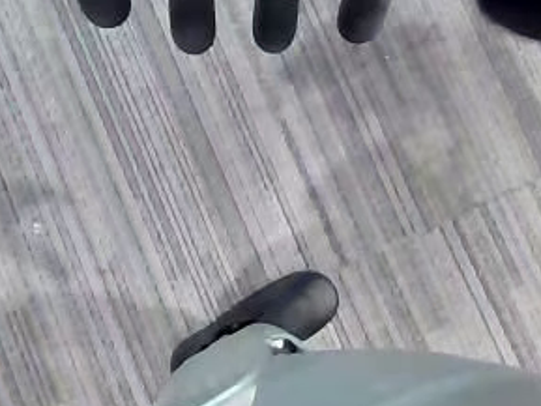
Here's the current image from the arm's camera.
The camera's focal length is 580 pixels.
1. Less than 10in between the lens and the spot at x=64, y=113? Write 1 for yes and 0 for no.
0
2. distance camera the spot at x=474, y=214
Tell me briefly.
Relative to the camera, the spot at x=474, y=214 sits at a depth of 641mm.
